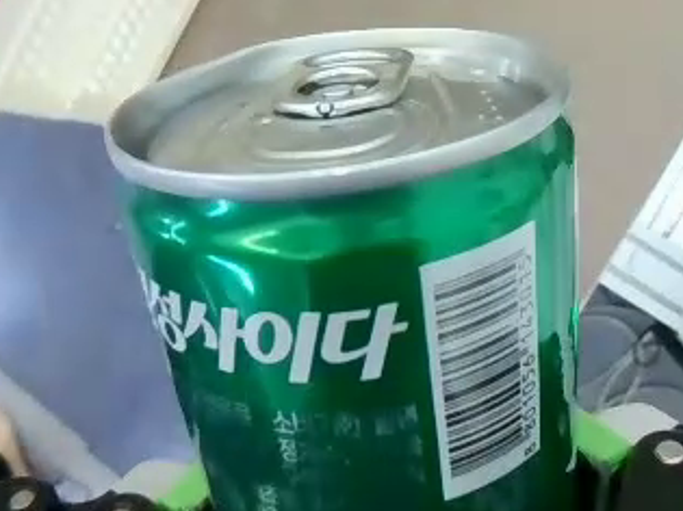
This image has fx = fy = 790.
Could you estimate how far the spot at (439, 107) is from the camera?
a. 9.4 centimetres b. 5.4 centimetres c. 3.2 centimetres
a
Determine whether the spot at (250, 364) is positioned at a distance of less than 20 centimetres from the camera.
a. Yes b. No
a
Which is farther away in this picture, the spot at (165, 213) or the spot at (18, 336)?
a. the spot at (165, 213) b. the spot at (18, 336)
b
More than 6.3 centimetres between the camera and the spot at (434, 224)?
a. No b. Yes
b
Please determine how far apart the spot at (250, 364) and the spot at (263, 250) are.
1.5 centimetres.
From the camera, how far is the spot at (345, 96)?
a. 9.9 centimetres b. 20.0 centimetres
a
